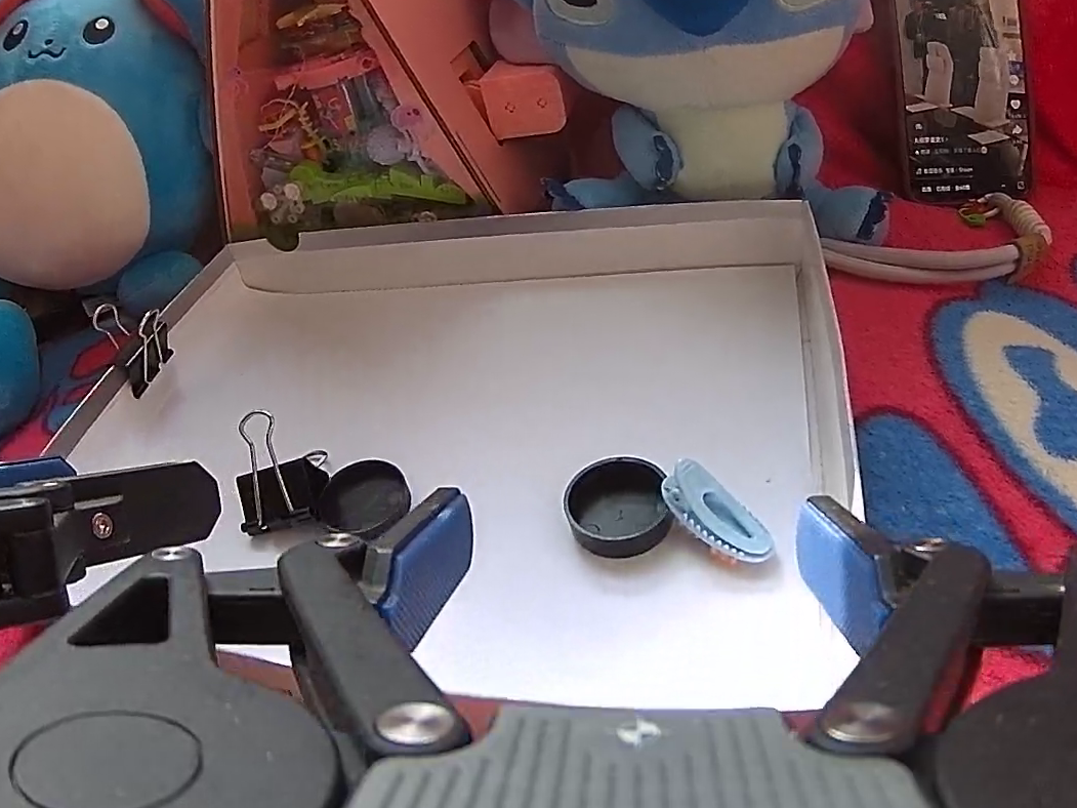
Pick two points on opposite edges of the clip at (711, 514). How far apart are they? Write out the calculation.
Real size: about 3.7 cm
Endpoints: (671, 475), (760, 562)
Size in pixels = sqrt((760 - 671)^2 + (562 - 475)^2) = 124 px
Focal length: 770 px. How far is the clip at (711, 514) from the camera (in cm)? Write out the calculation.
Depth = focal length * real size / size in pixels = 770 * 3.7 / 124 = 23.0 cm
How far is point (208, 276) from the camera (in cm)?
35.4
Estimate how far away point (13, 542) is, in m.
0.096
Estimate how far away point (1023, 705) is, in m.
0.054
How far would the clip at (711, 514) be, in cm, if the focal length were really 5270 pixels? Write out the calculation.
Depth = focal length * real size / size in pixels = 5270 * 3.7 / 124 = 157.2 cm
